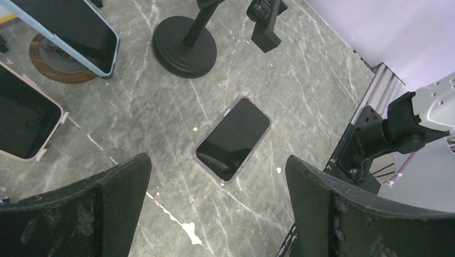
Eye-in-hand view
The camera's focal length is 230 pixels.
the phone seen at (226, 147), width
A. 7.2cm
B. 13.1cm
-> A
